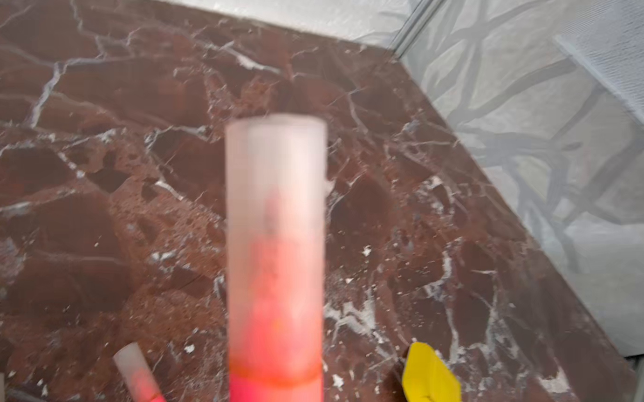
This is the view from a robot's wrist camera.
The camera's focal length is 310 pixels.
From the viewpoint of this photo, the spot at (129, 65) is 32.3 cm away.
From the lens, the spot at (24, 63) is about 25.7 cm away.
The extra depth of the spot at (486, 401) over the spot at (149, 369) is 15.4 cm.
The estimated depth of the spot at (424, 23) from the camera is 78.6 cm.
